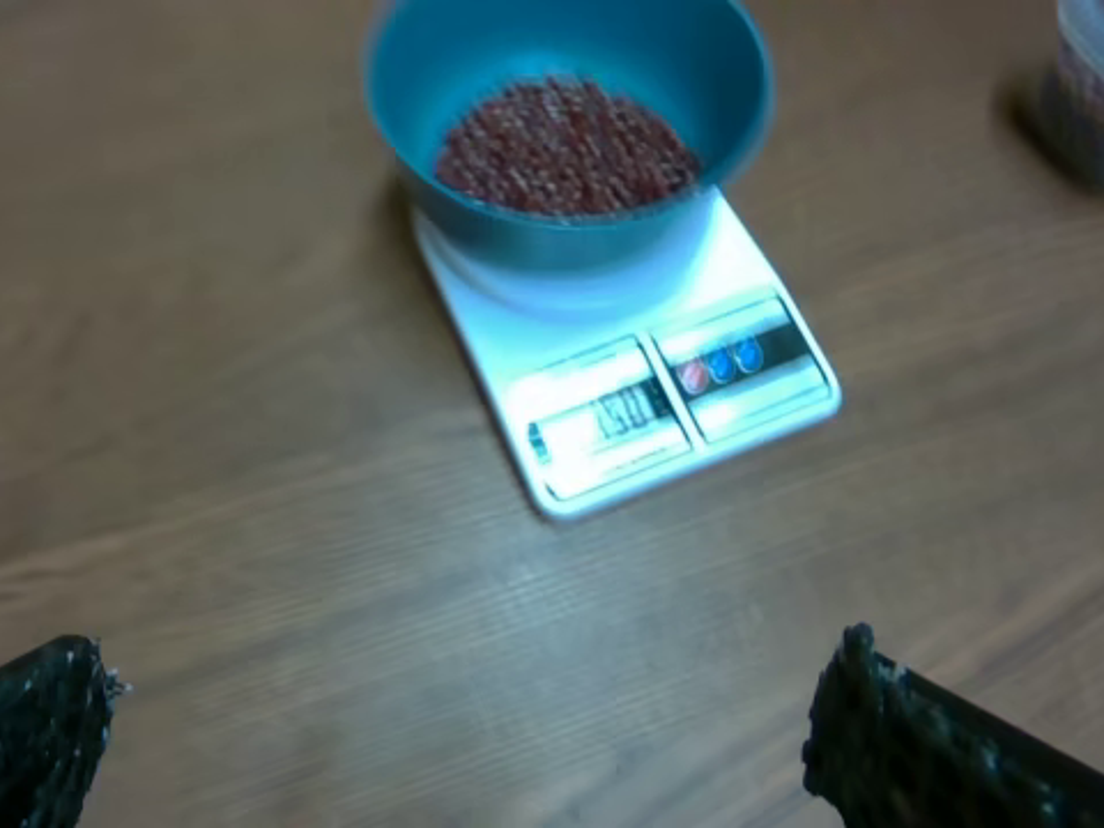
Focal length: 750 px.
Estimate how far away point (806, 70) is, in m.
0.450
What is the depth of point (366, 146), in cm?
42.8
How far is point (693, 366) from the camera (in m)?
0.342
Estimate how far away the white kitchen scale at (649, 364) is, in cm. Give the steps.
Physical span ~ 15.1 cm
Edges: (480, 373), (764, 260)
Apparent span = sqrt((764 - 480)**2 + (373 - 260)**2) = 306 px
Depth = focal length * physical span / apparent span = 750 * 15.1 / 306 = 37.0 cm
